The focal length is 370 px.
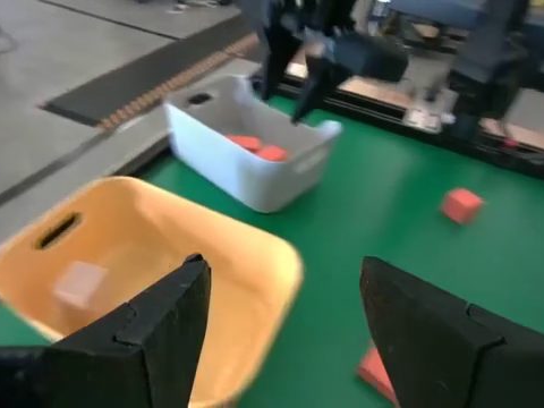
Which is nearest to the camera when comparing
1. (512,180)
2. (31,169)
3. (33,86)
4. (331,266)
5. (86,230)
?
(86,230)

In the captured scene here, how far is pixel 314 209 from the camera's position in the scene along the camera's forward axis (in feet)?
1.499

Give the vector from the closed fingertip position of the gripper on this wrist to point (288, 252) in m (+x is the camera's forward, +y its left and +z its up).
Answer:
(0.185, -0.008, -0.019)

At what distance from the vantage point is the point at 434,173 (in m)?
0.548

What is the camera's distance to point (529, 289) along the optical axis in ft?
1.326

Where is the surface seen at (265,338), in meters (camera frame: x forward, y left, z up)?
(0.247, 0.004, -0.091)

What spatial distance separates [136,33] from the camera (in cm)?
306.1

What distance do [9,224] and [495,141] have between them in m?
1.658

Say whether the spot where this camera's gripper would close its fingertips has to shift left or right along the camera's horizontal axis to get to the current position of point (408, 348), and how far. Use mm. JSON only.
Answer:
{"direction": "right", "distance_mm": 25}

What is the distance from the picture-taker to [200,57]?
2852 mm

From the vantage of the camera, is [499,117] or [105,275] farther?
[499,117]

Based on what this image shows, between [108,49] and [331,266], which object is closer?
[331,266]

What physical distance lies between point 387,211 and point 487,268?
0.413ft

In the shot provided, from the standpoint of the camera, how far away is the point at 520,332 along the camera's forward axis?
0.211ft

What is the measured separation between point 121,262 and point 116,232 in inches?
1.17

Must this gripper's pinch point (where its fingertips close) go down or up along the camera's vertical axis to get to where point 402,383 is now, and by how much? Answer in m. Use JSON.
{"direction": "down", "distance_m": 0.021}

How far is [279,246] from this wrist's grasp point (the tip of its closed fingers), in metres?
0.191

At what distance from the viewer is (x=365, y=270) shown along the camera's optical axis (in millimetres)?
105

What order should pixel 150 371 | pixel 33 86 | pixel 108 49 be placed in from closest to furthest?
1. pixel 150 371
2. pixel 33 86
3. pixel 108 49

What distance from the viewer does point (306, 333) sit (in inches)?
12.99

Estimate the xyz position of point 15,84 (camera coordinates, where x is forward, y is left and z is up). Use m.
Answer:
(2.248, 1.640, 0.764)

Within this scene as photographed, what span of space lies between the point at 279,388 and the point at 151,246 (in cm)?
18.0

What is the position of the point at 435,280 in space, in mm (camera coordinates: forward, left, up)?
(397, -174, -81)

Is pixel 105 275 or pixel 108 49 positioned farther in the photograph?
pixel 108 49

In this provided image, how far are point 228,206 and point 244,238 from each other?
0.440ft

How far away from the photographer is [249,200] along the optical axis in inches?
16.94

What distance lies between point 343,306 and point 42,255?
0.272 metres
